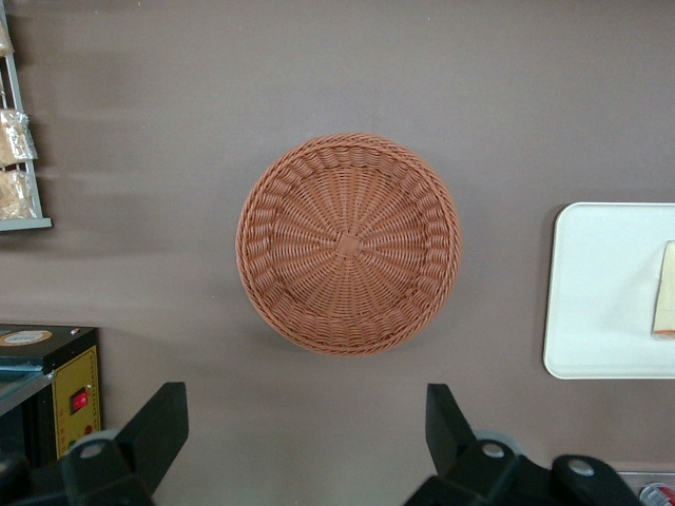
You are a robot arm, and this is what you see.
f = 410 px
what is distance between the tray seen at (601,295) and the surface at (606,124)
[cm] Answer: About 24.6cm.
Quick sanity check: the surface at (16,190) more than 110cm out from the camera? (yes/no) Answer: no
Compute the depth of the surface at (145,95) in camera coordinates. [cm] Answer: Maybe 55.7cm.
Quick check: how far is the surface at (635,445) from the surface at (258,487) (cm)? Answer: They're about 59.7cm apart.
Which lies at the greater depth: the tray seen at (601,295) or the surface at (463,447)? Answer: The tray seen at (601,295) is further.
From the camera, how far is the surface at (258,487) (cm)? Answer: Maybe 64.3cm.
